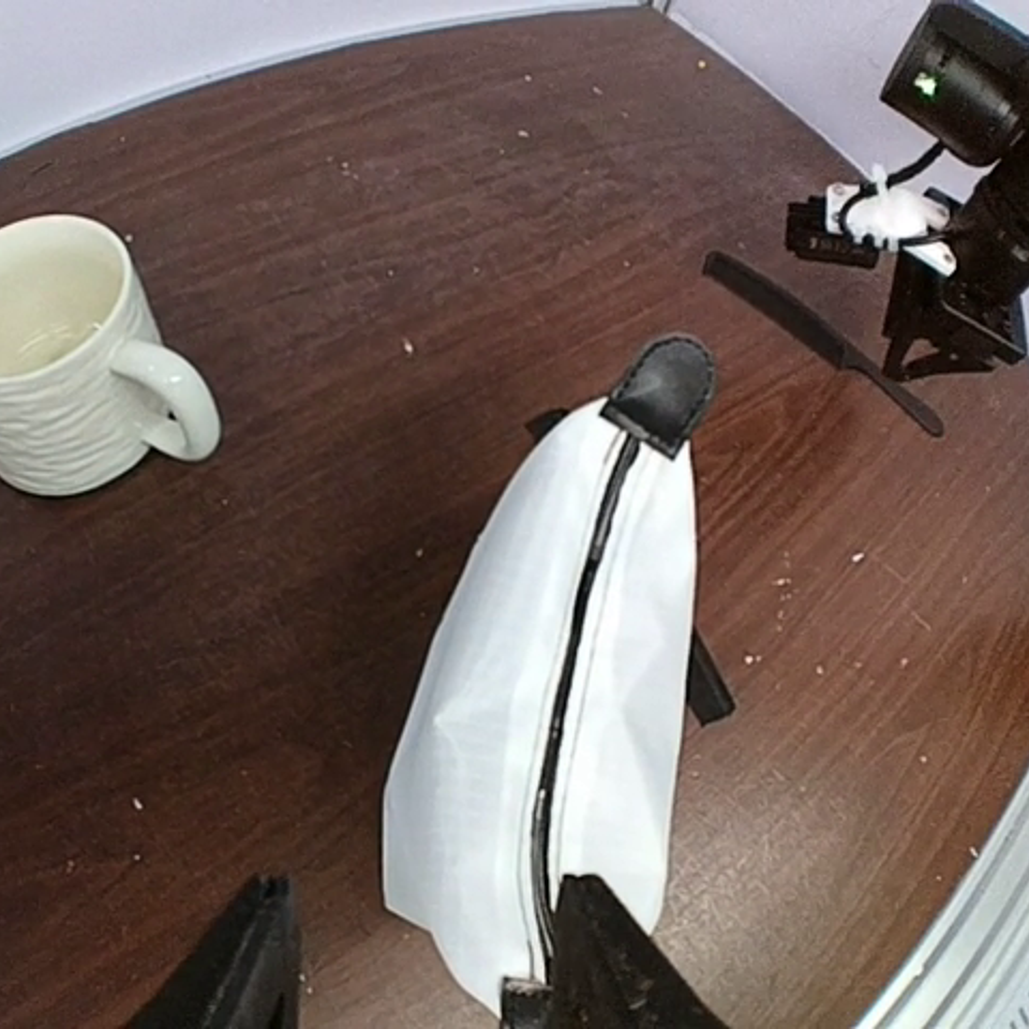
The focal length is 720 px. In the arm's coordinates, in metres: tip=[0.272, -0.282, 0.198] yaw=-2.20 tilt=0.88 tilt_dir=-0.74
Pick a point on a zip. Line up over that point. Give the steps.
Zip: at (541, 824)
Where the gripper would land: (363, 879)
Offset right in the image ≈ 0.048 m
Offset up in the image ≈ 0.018 m
Image right, in the arm's axes = (cos(yaw), sin(yaw)) = (cos(-2.20), sin(-2.20)) = (-0.589, -0.808)
Image up, in the arm's axes = (-sin(yaw), cos(yaw)) = (0.808, -0.589)
Move = offset right × image right + offset up × image up = 0.048 × (-0.589, -0.808) + 0.018 × (0.808, -0.589) = (-0.014, -0.049) m
New position = tip + move = (0.272, -0.282) + (-0.014, -0.049) = (0.258, -0.331) m
Distance to move = √((-0.014)² + (-0.049)²) = 0.051 m
Lined up to begin with (within 0.02 m)? 0.051 ≥ 0.02, so no
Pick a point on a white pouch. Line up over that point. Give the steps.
White pouch: at (532, 777)
Where the gripper would land: (363, 879)
Offset right in the image ≈ 0.044 m
Offset up in the image ≈ 0.032 m
Image right, in the arm's axes = (cos(yaw), sin(yaw)) = (cos(-2.20), sin(-2.20)) = (-0.589, -0.808)
Image up, in the arm's axes = (-sin(yaw), cos(yaw)) = (0.808, -0.589)
Move = offset right × image right + offset up × image up = 0.044 × (-0.589, -0.808) + 0.032 × (0.808, -0.589) = (0.000, -0.054) m
New position = tip + move = (0.272, -0.282) + (0.000, -0.054) = (0.272, -0.336) m
Distance to move = √(0.000² + (-0.054)²) = 0.054 m
Lined up to begin with (within 0.02 m)? 0.054 ≥ 0.02, so no
